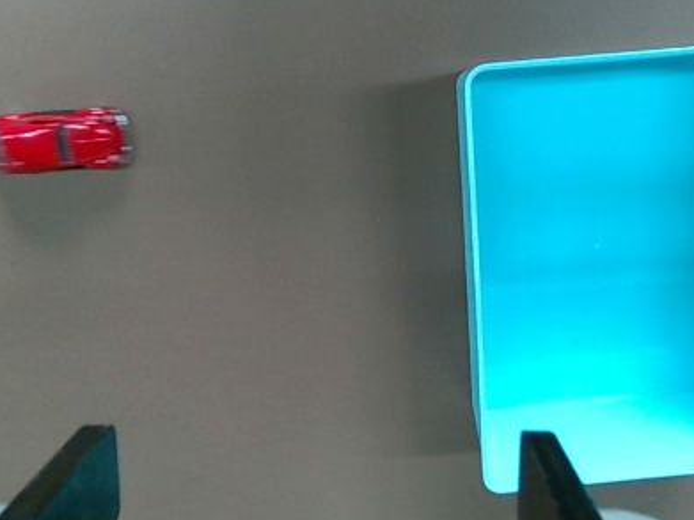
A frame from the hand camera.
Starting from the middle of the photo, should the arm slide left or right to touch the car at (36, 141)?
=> Left
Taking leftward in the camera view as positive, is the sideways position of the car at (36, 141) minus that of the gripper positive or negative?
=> Positive
